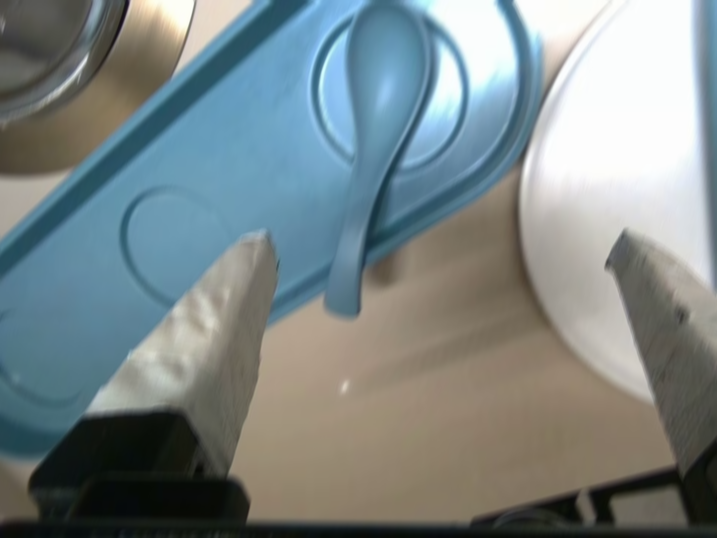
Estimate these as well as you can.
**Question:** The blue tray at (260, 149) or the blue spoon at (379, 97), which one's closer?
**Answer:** The blue spoon.

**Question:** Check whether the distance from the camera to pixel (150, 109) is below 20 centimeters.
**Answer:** No.

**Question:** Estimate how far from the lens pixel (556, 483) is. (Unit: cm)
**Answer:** 30.3 centimeters.

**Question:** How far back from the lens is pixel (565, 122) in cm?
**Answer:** 23.3 centimeters.

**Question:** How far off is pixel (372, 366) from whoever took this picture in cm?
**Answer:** 31.2 centimeters.

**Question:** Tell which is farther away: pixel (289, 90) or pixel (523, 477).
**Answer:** Pixel (523, 477).

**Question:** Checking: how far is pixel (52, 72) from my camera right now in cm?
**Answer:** 28.6 centimeters.

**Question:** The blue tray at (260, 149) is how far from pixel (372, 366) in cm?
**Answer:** 14.8 centimeters.

